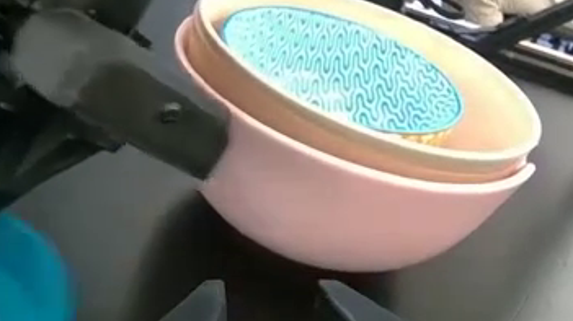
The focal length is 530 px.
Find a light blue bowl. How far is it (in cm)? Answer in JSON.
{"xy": [317, 54], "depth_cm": 30.7}
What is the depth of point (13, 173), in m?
0.192
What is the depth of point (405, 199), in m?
0.204
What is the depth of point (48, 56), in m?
0.143
